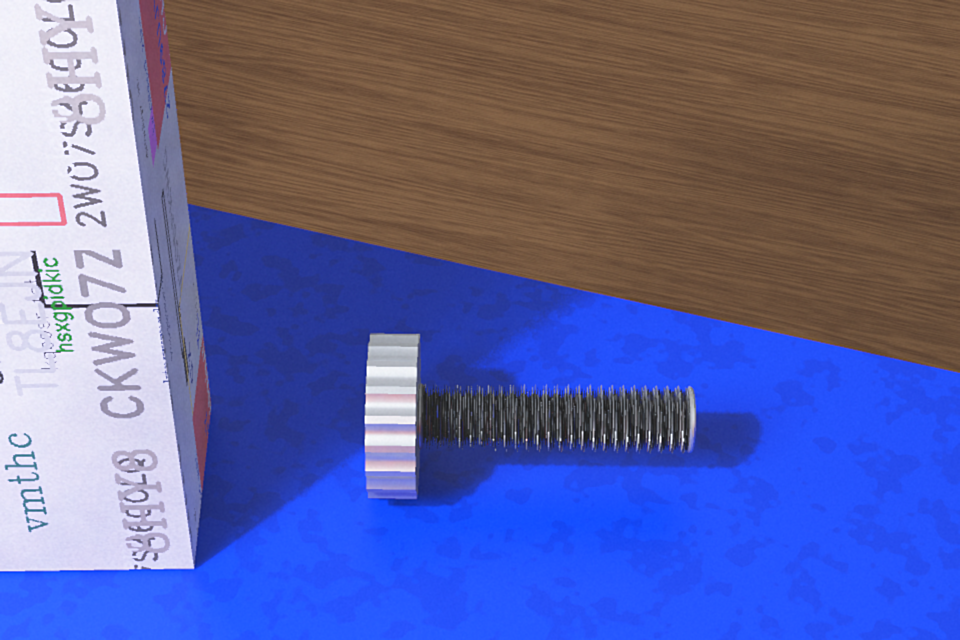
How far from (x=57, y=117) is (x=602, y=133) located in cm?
160.3

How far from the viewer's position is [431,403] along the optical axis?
450 mm

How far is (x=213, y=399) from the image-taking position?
484mm

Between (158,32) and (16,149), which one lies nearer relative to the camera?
(16,149)

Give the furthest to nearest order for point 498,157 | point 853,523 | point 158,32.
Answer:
point 498,157
point 853,523
point 158,32

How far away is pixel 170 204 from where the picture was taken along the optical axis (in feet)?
1.343

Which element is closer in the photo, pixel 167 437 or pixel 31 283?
pixel 31 283

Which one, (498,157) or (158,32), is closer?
(158,32)

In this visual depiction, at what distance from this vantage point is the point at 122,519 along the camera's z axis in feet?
1.413

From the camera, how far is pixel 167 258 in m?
0.404

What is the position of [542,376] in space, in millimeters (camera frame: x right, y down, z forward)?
(16, 14, 491)

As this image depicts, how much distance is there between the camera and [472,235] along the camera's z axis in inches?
71.73

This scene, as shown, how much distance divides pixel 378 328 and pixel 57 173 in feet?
0.495

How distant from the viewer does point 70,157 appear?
363 mm

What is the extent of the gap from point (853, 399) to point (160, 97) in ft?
0.633

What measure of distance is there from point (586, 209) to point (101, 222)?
58.69 inches

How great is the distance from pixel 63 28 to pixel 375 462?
13.5cm

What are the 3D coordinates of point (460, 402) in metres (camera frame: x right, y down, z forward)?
(-0.004, 0.019, 0.447)

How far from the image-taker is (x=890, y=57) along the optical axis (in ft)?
6.702

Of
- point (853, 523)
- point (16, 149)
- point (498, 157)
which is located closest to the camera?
point (16, 149)

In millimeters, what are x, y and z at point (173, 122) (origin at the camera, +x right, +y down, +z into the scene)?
(-65, -42, 416)

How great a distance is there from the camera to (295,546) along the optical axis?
1.472ft

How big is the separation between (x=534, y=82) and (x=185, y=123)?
358mm
